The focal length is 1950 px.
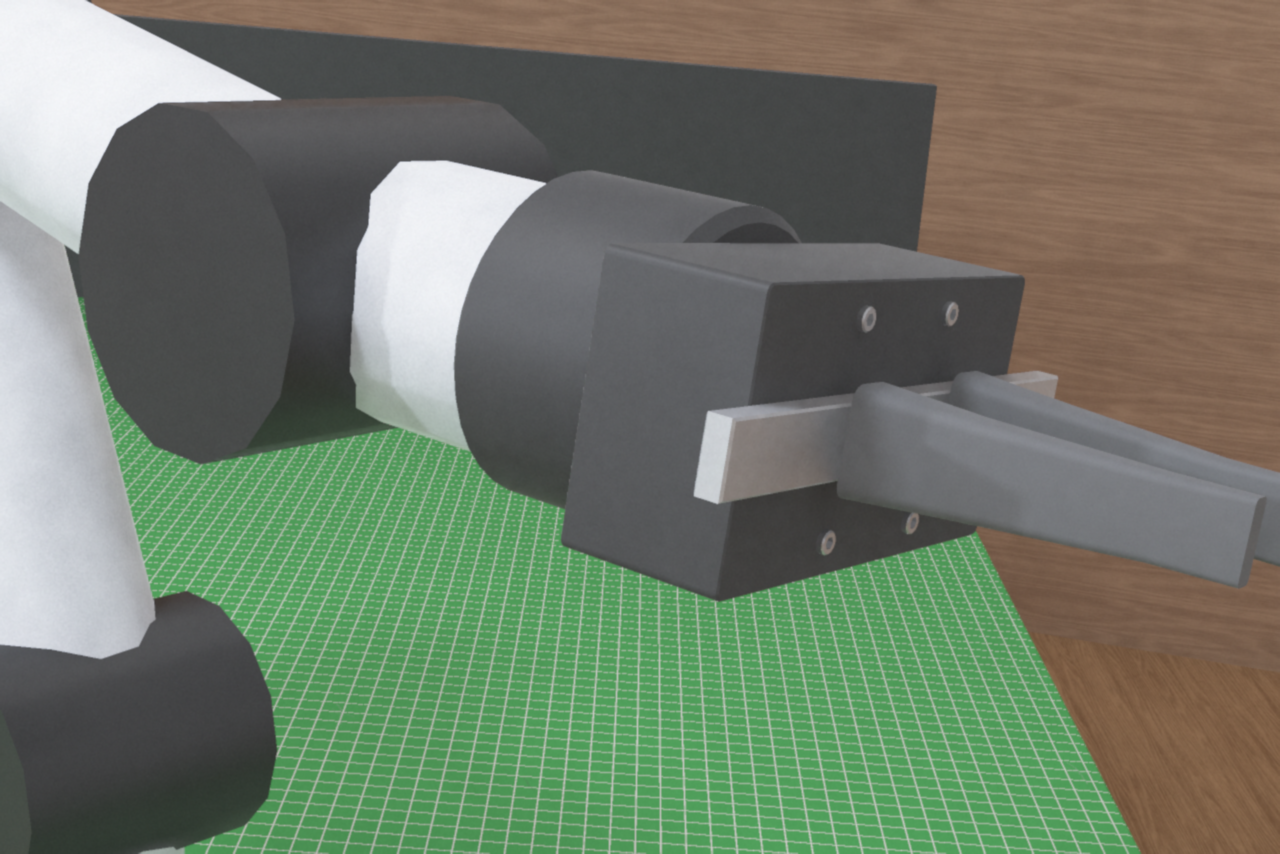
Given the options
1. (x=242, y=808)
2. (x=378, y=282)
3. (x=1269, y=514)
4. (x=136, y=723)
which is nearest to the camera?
(x=1269, y=514)

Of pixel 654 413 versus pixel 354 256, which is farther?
pixel 354 256

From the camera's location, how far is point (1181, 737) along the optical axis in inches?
109.55

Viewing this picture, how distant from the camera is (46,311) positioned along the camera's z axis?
60.8 centimetres

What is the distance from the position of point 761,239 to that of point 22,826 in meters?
0.302

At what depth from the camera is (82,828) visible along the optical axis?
57.5cm

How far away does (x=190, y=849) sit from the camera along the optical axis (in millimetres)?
823

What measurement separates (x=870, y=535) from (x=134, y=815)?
0.295 meters

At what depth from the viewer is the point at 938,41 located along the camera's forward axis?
9.741ft

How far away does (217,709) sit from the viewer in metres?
0.608

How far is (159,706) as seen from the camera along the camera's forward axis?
0.595 meters

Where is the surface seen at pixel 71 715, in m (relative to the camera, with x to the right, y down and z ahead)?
(-0.167, 0.085, 0.575)

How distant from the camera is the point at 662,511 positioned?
35.5cm

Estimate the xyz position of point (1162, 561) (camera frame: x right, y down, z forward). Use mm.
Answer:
(90, 23, 337)

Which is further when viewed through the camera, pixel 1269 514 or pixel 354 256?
pixel 354 256

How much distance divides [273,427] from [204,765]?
20.9 cm

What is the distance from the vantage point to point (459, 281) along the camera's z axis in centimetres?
40.9

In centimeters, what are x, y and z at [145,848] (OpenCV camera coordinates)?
(-15.3, 13.0, 60.4)

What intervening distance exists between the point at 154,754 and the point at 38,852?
0.044 metres

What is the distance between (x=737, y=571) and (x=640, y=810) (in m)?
0.561

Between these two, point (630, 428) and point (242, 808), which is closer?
point (630, 428)

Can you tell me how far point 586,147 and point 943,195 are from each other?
1347mm

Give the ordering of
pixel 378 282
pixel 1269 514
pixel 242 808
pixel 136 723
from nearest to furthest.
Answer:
pixel 1269 514 → pixel 378 282 → pixel 136 723 → pixel 242 808
